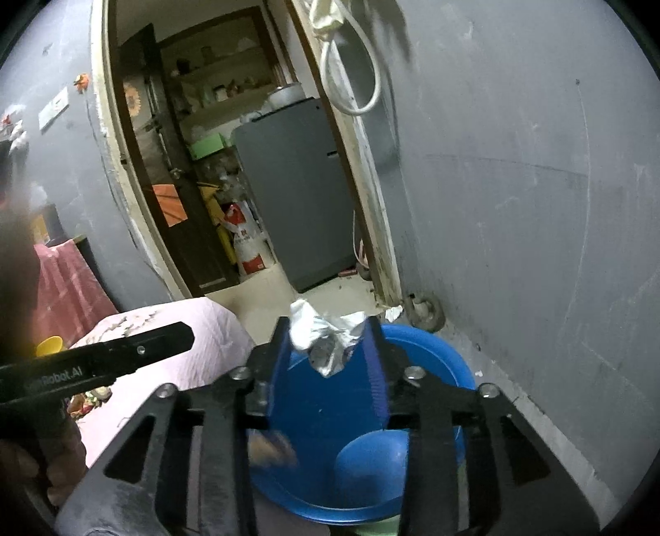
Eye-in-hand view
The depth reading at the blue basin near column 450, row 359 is 9.9in.
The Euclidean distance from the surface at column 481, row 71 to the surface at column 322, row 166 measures 33.0in.
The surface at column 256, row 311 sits 50.8in from the camera.
